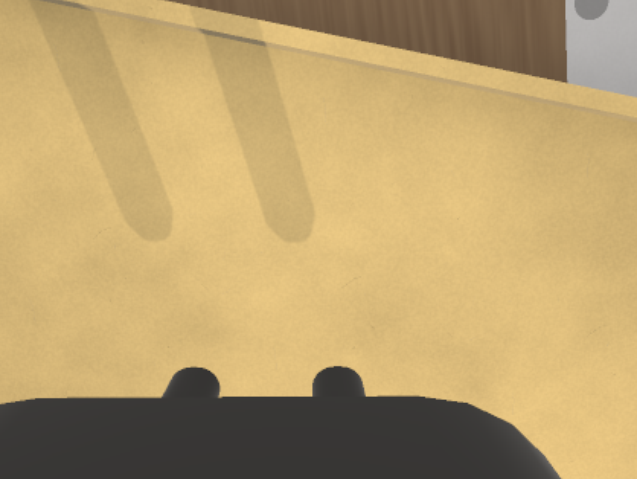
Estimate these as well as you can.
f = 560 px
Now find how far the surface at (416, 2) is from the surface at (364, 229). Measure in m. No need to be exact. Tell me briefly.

0.06 metres or so.

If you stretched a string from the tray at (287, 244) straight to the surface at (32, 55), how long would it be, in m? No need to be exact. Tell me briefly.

That's roughly 0.08 metres.

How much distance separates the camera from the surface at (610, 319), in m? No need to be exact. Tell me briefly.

Close to 0.15 metres.

